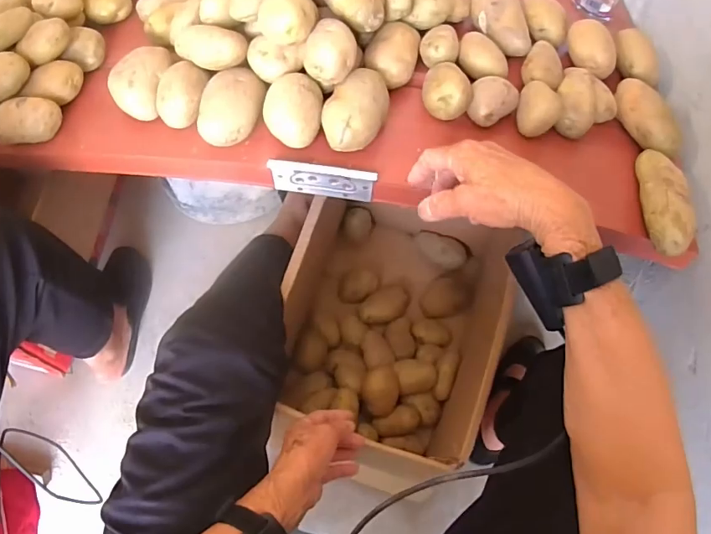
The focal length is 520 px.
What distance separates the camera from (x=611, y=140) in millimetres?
540

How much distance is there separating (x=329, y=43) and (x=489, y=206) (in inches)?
8.41

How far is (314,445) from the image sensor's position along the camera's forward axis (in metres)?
0.429

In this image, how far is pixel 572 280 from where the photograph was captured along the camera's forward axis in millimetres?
322

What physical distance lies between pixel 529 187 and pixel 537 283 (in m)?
0.072

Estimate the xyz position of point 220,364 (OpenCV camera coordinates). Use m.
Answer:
(-0.124, 0.090, 0.460)

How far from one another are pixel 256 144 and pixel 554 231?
30.1cm

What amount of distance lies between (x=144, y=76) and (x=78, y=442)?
0.600 meters

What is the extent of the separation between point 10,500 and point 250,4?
0.628 meters

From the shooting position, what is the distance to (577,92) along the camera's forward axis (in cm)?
49.5

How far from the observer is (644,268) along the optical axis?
63.7cm

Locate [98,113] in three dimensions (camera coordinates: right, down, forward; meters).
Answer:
(-0.276, -0.178, 0.505)

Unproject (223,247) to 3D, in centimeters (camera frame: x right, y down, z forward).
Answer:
(-22.7, -3.5, 86.9)

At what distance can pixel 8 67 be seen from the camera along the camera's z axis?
43.0cm

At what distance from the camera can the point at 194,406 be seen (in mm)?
434

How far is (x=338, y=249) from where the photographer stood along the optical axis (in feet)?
2.876

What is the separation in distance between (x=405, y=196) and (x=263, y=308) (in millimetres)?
189

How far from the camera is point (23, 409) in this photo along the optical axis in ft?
2.392
